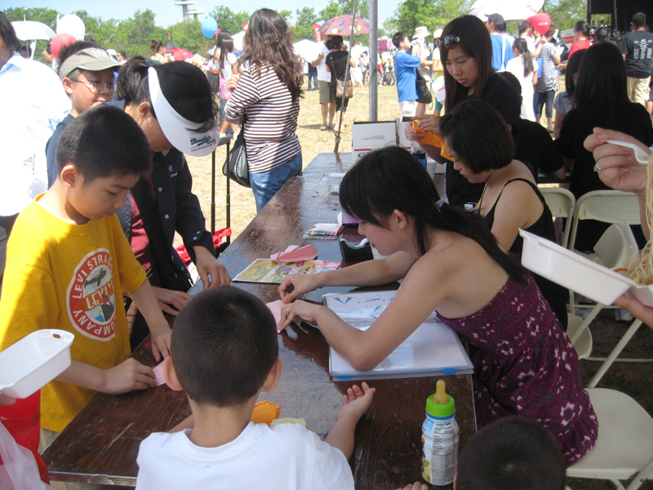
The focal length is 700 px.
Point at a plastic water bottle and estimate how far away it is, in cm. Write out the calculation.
Position in the image: (439, 438)
Edges: (438, 484), (441, 380)
Size in pixels = √((441 - 438)² + (484 - 380)²) = 104 px
True size ≈ 16.3 cm
Depth = focal length · true size / size in pixels = 700 · 16.3 / 104 = 109.7 cm
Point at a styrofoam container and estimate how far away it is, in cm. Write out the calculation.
Position in the image: (573, 270)
Edges: (524, 247), (651, 303)
Size in pixels = √((651 - 524)² + (303 - 247)²) = 139 px
True size ≈ 22.1 cm
Depth = focal length · true size / size in pixels = 700 · 22.1 / 139 = 111.3 cm
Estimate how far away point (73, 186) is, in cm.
134.4
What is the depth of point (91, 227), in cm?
141.3
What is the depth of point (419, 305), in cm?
132.8
